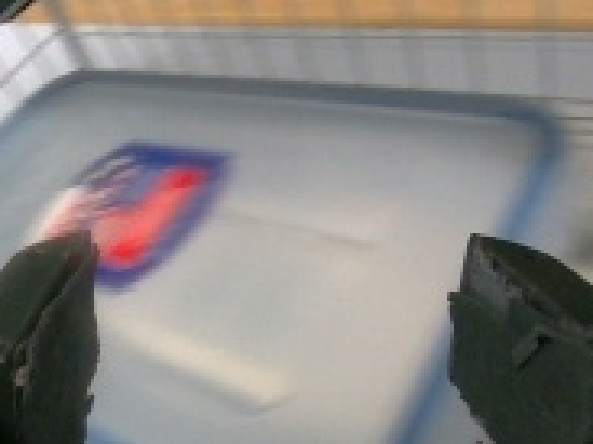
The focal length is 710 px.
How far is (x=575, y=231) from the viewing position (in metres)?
0.233

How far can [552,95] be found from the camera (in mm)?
294

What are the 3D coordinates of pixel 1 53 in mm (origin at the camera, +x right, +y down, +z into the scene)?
(-225, -129, 519)

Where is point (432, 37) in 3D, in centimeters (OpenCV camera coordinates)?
(6.4, -8.8, 35.4)

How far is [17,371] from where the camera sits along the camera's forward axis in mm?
67

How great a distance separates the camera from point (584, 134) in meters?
0.264

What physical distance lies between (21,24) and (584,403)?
0.572 meters

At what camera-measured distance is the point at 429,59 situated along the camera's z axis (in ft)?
1.114

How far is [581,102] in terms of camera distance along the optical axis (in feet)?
0.910

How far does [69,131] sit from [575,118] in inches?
7.19

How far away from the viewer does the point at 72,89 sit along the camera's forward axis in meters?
0.262

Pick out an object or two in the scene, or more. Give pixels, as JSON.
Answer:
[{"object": "lid", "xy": [234, 283]}]

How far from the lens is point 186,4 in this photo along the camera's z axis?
1.574 feet
